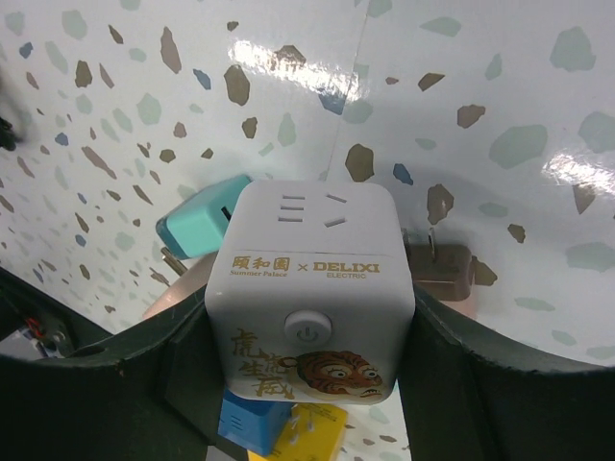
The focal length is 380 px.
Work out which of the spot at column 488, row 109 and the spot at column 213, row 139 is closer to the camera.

spot at column 488, row 109

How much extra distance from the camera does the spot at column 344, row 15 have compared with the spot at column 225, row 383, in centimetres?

2.3

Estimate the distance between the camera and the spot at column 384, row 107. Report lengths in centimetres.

16.0

